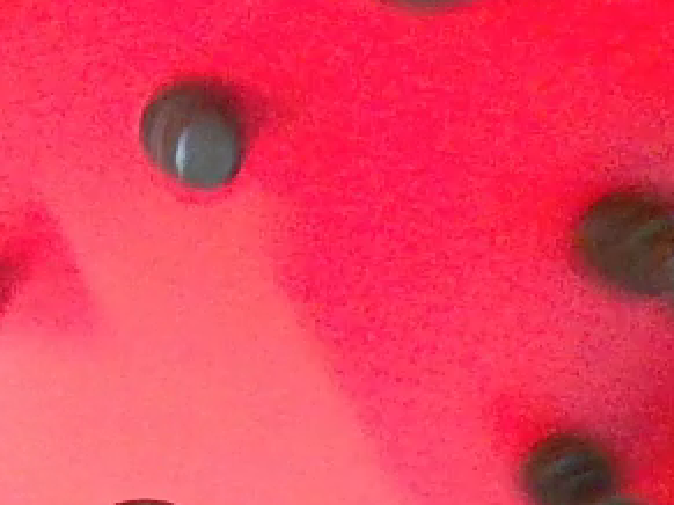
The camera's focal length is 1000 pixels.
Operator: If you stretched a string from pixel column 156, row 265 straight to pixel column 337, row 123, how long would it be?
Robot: About 3.5 centimetres.
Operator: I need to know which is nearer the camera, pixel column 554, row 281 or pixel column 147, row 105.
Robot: Pixel column 147, row 105.
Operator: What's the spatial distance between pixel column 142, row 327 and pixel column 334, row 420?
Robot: About 3.6 centimetres.
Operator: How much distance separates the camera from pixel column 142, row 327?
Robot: About 15.4 centimetres.
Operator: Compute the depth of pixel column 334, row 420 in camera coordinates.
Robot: About 16.5 centimetres.
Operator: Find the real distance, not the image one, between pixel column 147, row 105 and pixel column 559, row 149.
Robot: About 6.4 centimetres.
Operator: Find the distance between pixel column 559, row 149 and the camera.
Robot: About 16.2 centimetres.
